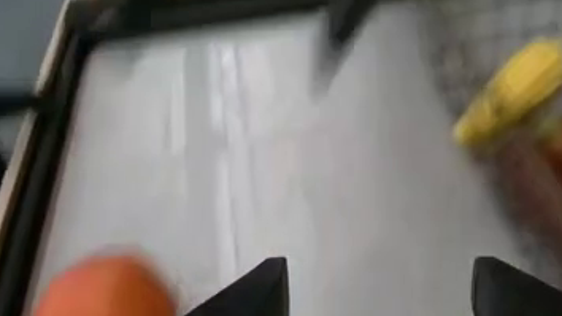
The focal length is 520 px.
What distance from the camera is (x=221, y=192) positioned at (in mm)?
403

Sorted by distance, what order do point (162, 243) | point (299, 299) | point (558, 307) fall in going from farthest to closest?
point (162, 243), point (299, 299), point (558, 307)

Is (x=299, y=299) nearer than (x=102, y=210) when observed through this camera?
Yes

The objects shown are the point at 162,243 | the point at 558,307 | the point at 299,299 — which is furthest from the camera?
the point at 162,243

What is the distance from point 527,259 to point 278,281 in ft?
0.936

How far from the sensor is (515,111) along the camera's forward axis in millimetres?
377

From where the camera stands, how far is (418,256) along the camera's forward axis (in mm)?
337

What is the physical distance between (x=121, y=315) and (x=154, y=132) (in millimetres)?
212

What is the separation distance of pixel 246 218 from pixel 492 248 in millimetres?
176

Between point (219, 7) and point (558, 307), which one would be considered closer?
point (558, 307)

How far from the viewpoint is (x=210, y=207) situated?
396 mm

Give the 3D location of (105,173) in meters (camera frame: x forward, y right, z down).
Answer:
(0.436, -0.142, 0.014)

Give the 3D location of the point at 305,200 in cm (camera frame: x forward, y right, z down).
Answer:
(38.6, 1.9, 3.3)

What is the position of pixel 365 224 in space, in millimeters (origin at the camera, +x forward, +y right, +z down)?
(362, 61, 48)

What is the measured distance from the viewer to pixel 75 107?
19.78 inches

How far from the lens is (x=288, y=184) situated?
39.9cm

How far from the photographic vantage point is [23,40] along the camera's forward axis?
234.0 cm

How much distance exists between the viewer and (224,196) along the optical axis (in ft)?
1.316

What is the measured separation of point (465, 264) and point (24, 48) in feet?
7.706

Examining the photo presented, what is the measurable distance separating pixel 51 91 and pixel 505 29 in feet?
1.413

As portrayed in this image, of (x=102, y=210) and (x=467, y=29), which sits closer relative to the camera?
(x=102, y=210)

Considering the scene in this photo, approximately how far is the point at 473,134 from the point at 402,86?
3.41 inches

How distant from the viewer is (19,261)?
0.374m
